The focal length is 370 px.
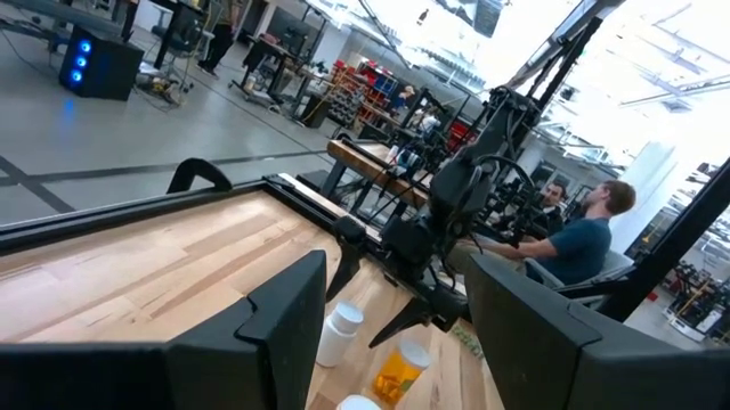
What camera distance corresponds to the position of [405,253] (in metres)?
0.41

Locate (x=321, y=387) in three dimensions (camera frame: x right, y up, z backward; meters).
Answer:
(-0.051, -0.198, -0.406)

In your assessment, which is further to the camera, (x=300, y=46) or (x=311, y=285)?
(x=300, y=46)

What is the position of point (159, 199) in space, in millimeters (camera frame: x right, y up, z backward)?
(-311, 12, -549)

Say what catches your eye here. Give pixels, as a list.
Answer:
- person [587,229]

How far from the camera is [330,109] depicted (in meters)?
5.24

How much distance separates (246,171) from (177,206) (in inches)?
117.14

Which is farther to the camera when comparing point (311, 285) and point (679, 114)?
point (679, 114)

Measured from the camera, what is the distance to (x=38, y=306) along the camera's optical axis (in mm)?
325

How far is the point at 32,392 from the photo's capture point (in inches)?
1.40

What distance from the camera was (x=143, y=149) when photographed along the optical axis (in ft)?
9.52

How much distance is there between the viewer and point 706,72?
4.05 m

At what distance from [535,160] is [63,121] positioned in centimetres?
500.2

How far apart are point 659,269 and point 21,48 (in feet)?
16.48

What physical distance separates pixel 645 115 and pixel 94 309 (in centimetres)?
572.6

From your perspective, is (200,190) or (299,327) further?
(200,190)

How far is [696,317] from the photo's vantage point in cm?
398.4

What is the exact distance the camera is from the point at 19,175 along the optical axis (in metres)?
1.94
